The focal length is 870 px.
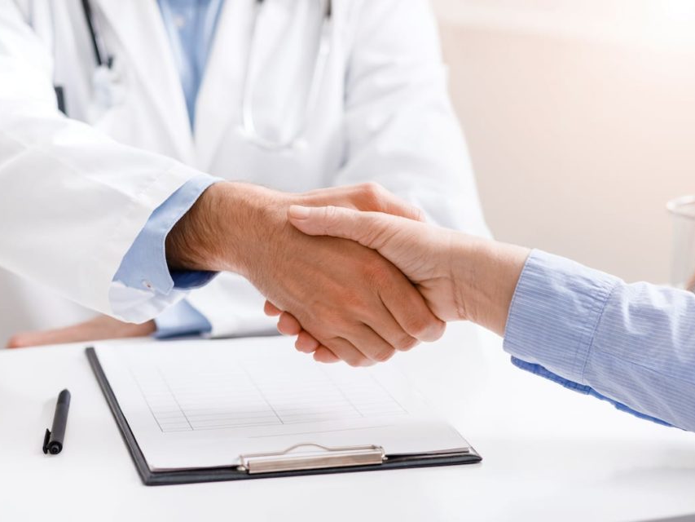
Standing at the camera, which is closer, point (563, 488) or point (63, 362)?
point (563, 488)

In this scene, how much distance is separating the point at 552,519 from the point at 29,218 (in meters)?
0.58

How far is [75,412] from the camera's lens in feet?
2.50

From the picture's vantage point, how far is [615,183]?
1.70 metres

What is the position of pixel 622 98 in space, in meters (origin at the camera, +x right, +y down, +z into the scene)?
(0.53, -0.31, 1.65)

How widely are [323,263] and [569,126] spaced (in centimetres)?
102

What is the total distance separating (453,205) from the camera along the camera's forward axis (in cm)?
120

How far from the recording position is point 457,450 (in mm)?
684

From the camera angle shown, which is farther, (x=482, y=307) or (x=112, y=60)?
(x=112, y=60)

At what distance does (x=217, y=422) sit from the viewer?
730mm

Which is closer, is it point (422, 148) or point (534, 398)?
point (534, 398)

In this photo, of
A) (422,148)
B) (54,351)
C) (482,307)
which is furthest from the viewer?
(422,148)

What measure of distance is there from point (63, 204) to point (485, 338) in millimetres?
491

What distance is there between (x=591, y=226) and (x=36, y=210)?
1.19 meters

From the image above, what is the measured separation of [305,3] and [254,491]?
0.98m

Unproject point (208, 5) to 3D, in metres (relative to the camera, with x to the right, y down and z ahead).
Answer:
(-0.22, -0.41, 1.40)

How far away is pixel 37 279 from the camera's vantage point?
88cm

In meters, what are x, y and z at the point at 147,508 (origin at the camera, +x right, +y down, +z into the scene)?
(-0.13, 0.17, 0.59)

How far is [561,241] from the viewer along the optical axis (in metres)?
1.78

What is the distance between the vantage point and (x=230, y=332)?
1.00 meters

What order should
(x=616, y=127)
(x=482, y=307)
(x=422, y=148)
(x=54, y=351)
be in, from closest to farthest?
1. (x=482, y=307)
2. (x=54, y=351)
3. (x=422, y=148)
4. (x=616, y=127)

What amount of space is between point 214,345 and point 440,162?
487mm

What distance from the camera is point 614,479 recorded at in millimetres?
657
